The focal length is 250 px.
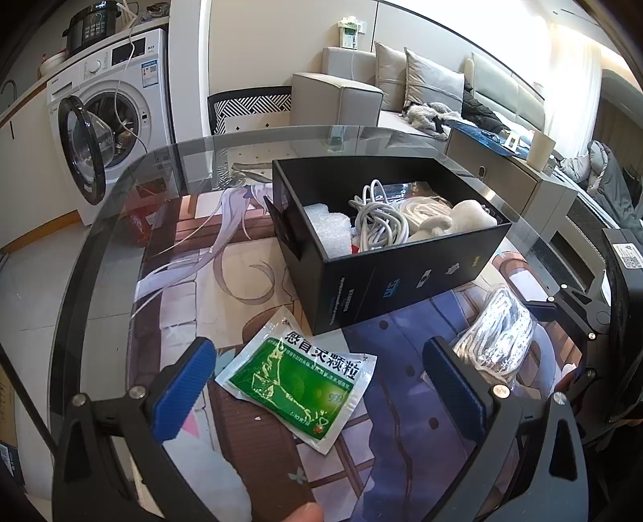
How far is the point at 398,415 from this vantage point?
13.0cm

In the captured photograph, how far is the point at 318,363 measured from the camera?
13.6 cm

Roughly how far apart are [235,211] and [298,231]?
0.140 meters

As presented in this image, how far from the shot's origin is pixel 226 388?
0.433 ft

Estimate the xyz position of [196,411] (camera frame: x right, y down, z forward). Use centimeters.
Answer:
(-7.6, 8.9, 11.9)

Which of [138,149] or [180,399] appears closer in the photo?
[180,399]

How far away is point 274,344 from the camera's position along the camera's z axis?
0.148 m

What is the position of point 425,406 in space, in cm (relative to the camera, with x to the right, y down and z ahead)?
(7.0, 9.2, 13.4)

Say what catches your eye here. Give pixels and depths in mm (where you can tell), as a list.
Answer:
- white cable [378, 217]
- low cabinet [506, 177]: 590 mm
- patterned chair [253, 109]: 1275 mm
- box [402, 265]: 138 mm
- cream plush [458, 219]: 167 mm
- sofa [340, 100]: 754 mm

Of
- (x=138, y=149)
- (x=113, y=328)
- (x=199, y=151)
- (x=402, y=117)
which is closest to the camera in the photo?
(x=113, y=328)

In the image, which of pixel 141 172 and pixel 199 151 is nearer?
pixel 141 172

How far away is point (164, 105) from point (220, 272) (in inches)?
38.86

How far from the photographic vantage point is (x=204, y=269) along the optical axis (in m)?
0.196

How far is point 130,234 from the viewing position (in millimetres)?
220

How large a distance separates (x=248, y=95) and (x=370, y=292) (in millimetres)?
1562

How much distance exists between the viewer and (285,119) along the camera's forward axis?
140.4 centimetres

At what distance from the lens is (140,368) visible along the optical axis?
130mm

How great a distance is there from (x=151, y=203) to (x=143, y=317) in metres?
0.181
